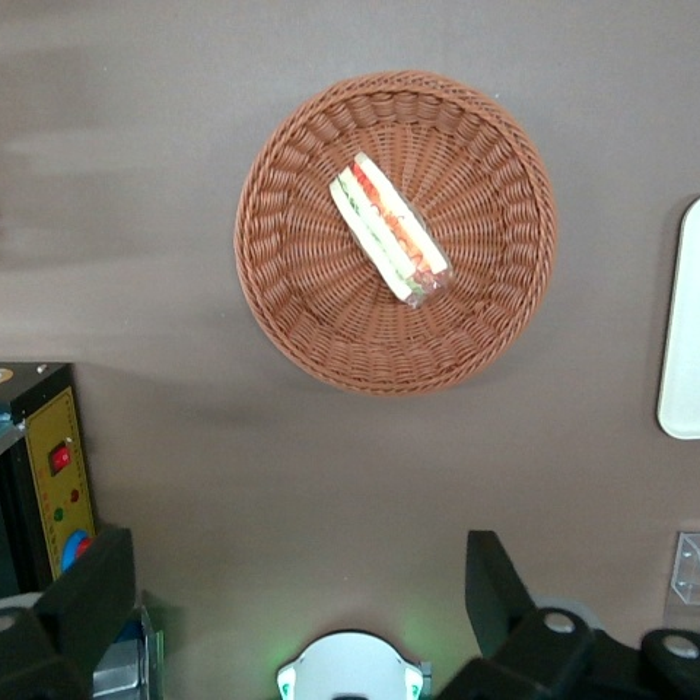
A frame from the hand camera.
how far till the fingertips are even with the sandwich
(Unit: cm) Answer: About 33.2 centimeters
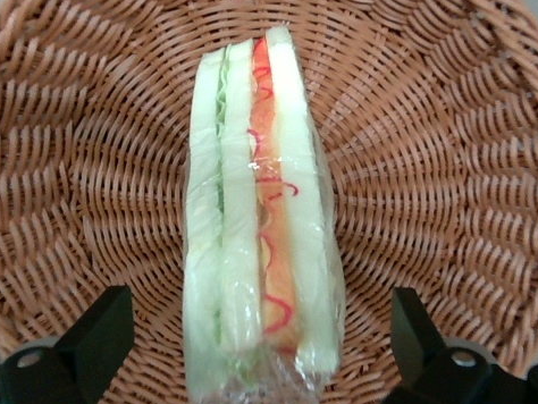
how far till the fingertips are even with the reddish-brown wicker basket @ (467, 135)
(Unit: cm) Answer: About 7.8 centimeters
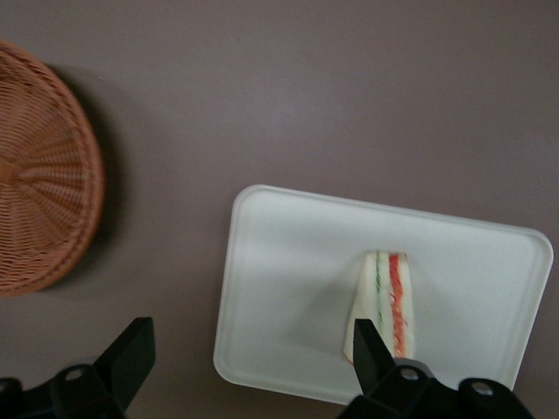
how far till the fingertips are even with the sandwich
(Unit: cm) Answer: About 22.3 centimeters
